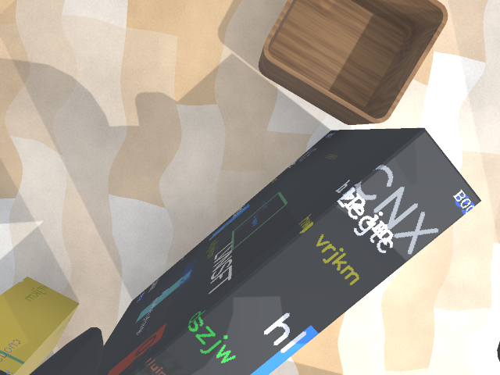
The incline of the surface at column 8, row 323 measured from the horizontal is 90 degrees.
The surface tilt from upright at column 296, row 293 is 90 degrees.
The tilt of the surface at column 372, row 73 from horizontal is 0 degrees.
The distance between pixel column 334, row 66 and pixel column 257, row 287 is 149 millimetres.
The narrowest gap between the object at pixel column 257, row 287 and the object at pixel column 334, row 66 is 7 millimetres.
